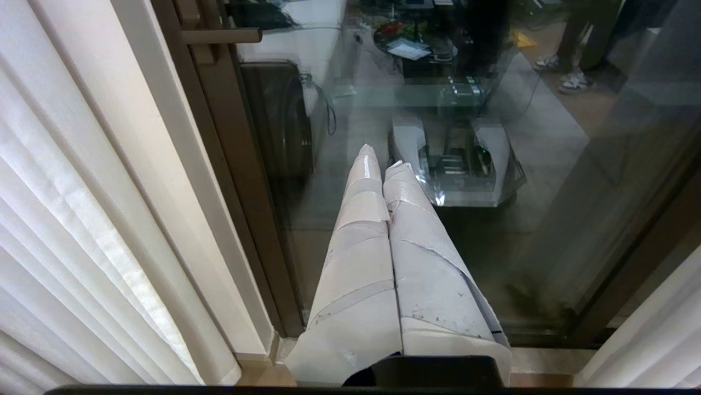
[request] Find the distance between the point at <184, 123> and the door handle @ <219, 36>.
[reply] Just about 0.196 m.
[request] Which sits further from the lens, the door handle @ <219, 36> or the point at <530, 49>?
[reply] I think the point at <530, 49>.
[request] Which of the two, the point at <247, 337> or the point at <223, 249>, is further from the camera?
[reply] It's the point at <247, 337>.
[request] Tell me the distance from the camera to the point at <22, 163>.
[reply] 0.446 m or so.
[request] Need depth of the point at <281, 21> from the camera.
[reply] About 0.531 m.
